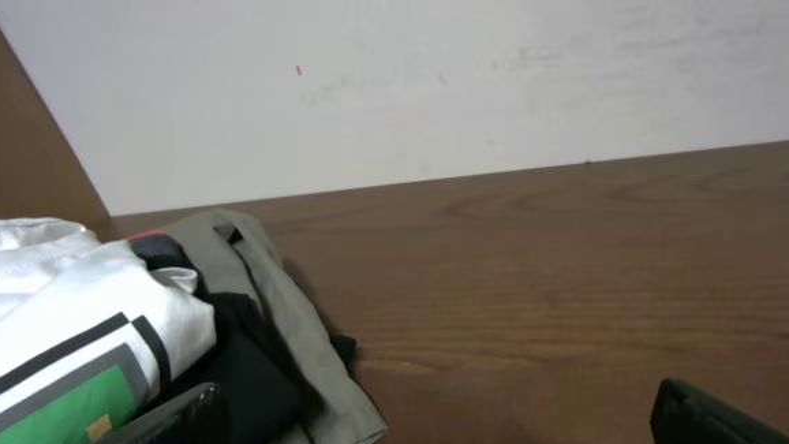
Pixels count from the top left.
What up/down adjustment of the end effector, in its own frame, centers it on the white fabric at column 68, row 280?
down: 4.1 centimetres
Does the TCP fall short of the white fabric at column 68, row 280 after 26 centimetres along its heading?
no
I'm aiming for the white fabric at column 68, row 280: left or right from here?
left
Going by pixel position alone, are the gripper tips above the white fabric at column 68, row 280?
no
